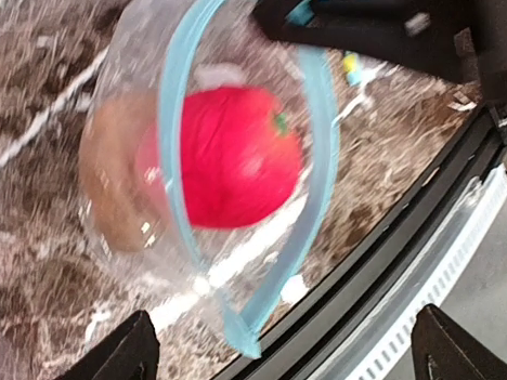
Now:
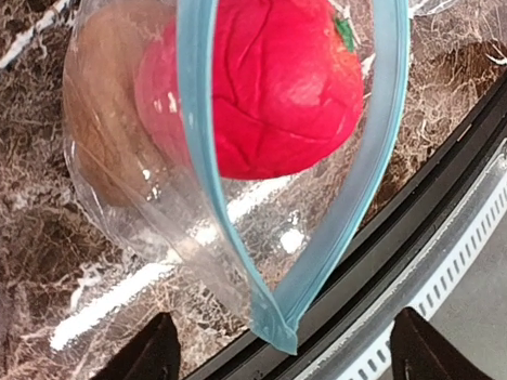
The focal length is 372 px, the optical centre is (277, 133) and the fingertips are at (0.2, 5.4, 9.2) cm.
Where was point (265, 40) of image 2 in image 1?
[221, 134]
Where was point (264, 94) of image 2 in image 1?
[221, 171]
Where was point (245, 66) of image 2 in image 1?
[207, 153]
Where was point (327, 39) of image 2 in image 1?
[266, 129]
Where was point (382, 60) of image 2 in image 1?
[317, 135]
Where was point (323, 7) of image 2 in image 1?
[263, 105]
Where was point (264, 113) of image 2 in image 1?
[222, 184]
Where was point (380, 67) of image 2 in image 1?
[315, 140]
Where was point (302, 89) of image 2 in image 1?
[248, 166]
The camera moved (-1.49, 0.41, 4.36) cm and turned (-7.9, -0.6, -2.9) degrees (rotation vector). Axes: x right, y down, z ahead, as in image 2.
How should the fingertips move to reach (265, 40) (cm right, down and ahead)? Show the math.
In image 1: (221, 134)
Lens distortion: small
Corrected for the turn = (221, 134) rotated by (7.9, 0.6, 2.9) degrees = (226, 80)
Disparity in y = 80 - 40 = 40 px
Pixels from centre = 80 - 133 = -53 px
Depth = (focal length * move down - pixels from centre * move ahead) / disparity = (372 * 0.41 - (-53) * 4.36) / 40 = (152.52 - (-231.08)) / 40 = 383.6 / 40 = 9.6 cm
Right of the camera = (x - centre x) * depth / focal length = (265 - 277) * 9.6 / 372 = -0.3 cm
Down from the camera = (y - centre y) * depth / focal length = (40 - 133) * 9.6 / 372 = -2.4 cm
From the fingertips = (right, down, depth) - fingertips = (-0.3, -2.4, 9.6) - (0.2, 5.4, 9.2) = (-0.5, -7.8, 0.4) cm
Would the fingertips close on that exact spot? no
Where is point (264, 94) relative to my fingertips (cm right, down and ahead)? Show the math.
In image 1: (221, 171)
Lens distortion: small
Corrected for the turn = (221, 171) rotated by (7.9, 0.6, 2.9) degrees = (225, 117)
Disparity in x = 225 - 264 = -39 px
Pixels from centre = 225 - 277 = -52 px
Depth = (focal length * move right - pixels from centre * move ahead) / disparity = (372 * (-1.49) - (-52) * 4.36) / (-39) = (-554.28 - (-226.72)) / (-39) = -327.56 / (-39) = 8.4 cm
Right of the camera = (x - centre x) * depth / focal length = (264 - 277) * 8.4 / 372 = -0.3 cm
Down from the camera = (y - centre y) * depth / focal length = (94 - 133) * 8.4 / 372 = -0.9 cm
From the fingertips = (right, down, depth) - fingertips = (-0.3, -0.9, 8.4) - (0.2, 5.4, 9.2) = (-0.5, -6.3, -0.8) cm
Would the fingertips close on that exact spot? no
